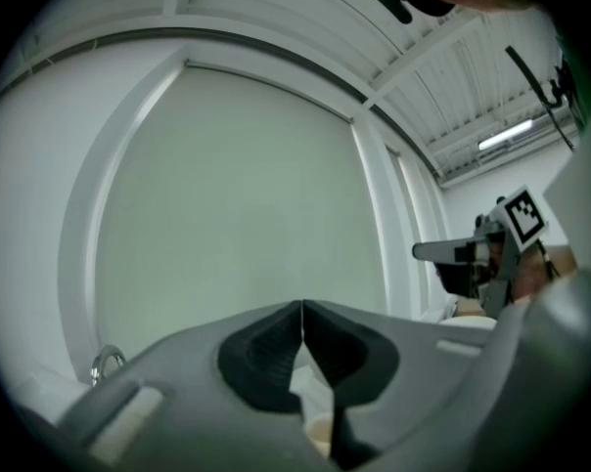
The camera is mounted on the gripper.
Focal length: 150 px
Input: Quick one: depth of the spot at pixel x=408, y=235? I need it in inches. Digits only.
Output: 39.2
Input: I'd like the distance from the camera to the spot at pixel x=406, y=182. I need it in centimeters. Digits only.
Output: 175.0
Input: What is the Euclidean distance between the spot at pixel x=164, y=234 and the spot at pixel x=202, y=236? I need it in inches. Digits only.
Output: 5.6
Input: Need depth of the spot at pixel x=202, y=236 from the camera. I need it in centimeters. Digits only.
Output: 50.3
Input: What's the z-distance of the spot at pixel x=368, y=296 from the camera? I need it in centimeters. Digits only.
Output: 84.4
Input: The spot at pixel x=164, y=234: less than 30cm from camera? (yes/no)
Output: no
